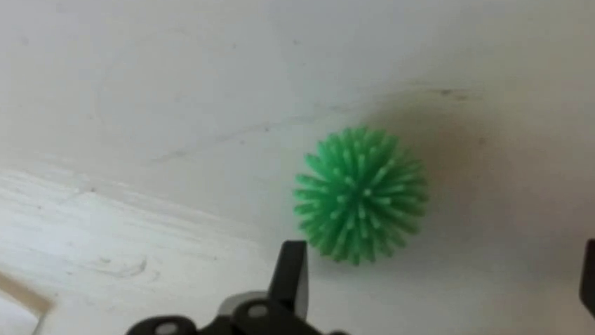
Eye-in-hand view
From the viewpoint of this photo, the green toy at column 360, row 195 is 142 mm away.
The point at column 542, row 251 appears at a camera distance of 161 mm.
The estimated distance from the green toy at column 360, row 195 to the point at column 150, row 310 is 89 mm.
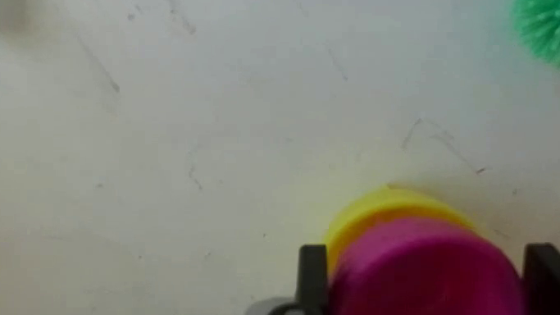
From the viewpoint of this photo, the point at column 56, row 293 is 223 mm away.
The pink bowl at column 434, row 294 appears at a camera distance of 176 mm.
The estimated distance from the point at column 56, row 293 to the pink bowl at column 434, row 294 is 137 mm.
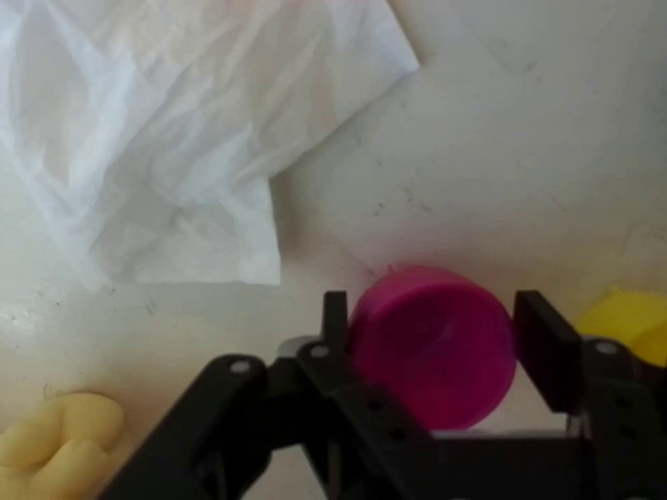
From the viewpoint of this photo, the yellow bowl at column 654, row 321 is 171 mm away.
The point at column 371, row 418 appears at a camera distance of 92 mm.
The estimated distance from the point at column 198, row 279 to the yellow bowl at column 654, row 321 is 155 mm.
